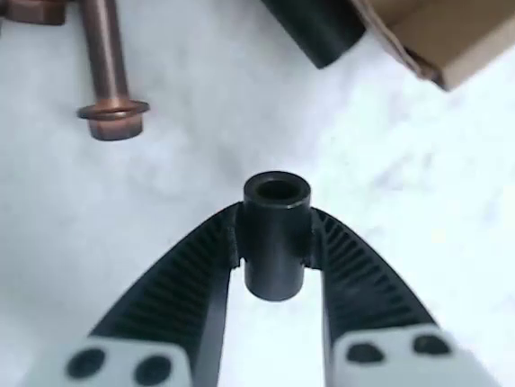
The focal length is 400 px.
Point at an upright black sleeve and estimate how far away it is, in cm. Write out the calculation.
Location: (276, 235)
Edges: (271, 301), (276, 171)
Size in the image = sqrt((276 - 271)**2 + (301 - 171)**2) = 130 px
True size ~ 4.2 cm
Distance from the camera = focal length * true size / size in the image = 400 * 4.2 / 130 = 12.9 cm
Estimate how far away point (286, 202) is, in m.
0.12
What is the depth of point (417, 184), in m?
0.16
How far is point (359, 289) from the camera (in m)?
0.10
